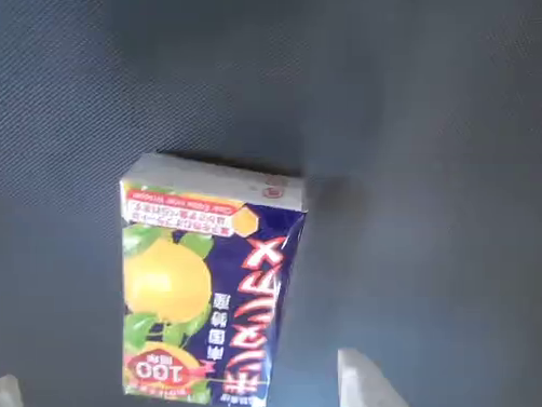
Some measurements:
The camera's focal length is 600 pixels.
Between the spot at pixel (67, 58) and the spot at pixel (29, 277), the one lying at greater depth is the spot at pixel (29, 277).
